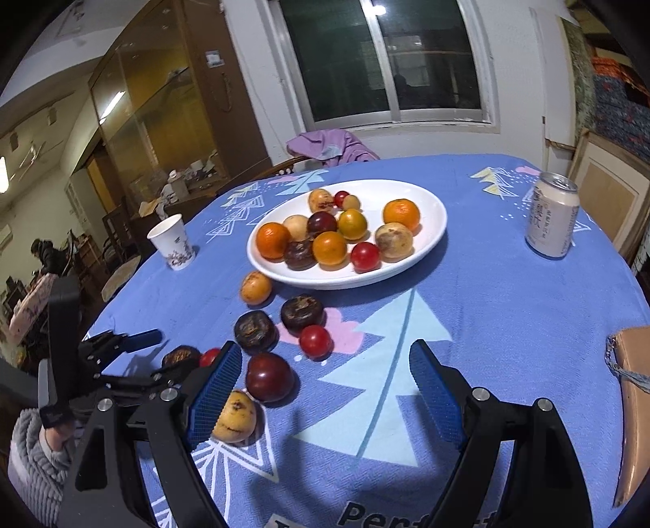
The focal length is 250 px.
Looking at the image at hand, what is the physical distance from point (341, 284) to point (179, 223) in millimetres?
318

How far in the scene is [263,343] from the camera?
0.702ft

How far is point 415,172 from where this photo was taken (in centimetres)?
45.9

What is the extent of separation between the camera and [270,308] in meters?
0.27

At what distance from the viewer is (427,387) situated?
0.296ft

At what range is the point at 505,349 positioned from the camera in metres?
0.16

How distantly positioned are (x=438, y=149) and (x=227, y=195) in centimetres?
109.8

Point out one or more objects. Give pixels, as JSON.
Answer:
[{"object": "drink can", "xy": [551, 215]}, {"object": "tan purse", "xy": [634, 386]}, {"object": "grey sleeve", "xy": [33, 467]}]

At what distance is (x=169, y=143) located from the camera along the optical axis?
49.10 inches

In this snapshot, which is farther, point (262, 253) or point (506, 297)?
point (262, 253)

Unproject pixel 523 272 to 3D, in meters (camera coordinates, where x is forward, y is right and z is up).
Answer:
(0.211, 0.213, 0.005)

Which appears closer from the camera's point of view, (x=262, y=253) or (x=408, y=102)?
(x=262, y=253)

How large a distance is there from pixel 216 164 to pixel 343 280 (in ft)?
4.30

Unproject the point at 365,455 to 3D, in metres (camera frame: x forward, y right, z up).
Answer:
(0.133, 0.025, -0.118)

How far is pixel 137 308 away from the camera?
333 mm

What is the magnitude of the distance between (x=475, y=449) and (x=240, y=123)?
1.53m

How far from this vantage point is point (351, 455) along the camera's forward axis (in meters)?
0.14
